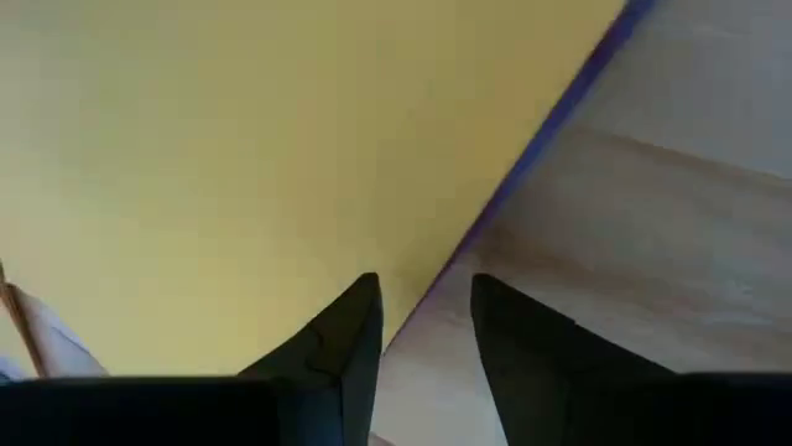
[request] Does the yellow sheet at (260, 148) lie left or right of the jaws?
[A] left
[B] right
[reply] [A] left
[request] in gripper frame, up/down to the yellow sheet at (260, 148)?
[A] down by 3.3 cm
[B] up by 3.3 cm
[reply] [B] up by 3.3 cm
